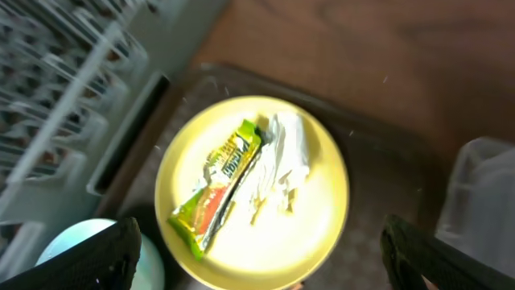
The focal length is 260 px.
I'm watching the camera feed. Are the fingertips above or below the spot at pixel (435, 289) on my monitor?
In the frame, the fingertips are above the spot at pixel (435, 289).

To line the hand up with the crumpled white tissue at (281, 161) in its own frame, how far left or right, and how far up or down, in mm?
The in-plane displacement from the gripper axis to the crumpled white tissue at (281, 161) amounts to 23 millimetres to the right and 42 millimetres down.

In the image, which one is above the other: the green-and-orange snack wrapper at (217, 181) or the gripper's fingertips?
In the image, the green-and-orange snack wrapper at (217, 181) is above the gripper's fingertips.

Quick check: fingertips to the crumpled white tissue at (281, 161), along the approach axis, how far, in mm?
The crumpled white tissue at (281, 161) is 138 millimetres ahead.

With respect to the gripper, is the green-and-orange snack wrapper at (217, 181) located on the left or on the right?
Going by the photo, left.

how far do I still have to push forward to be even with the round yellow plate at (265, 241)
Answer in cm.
11.6 centimetres or so.

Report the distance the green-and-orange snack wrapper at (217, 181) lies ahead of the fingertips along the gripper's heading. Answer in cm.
Roughly 14.4 centimetres.

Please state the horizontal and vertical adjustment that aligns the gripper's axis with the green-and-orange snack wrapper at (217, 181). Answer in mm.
Aligning the claw with the green-and-orange snack wrapper at (217, 181) in the end effector's frame takes 37 millimetres to the left and 68 millimetres down.

